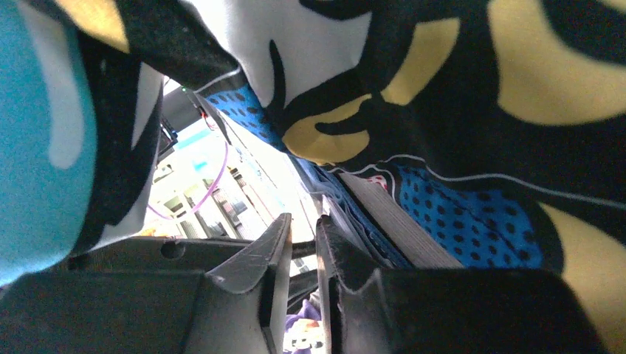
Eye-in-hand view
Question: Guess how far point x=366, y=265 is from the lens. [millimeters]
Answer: 85

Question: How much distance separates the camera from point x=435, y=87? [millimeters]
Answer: 46

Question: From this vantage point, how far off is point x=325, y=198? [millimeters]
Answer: 148

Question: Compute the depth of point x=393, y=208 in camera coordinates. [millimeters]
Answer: 93

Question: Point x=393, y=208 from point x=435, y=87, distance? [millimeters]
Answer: 52

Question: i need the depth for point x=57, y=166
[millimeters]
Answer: 51

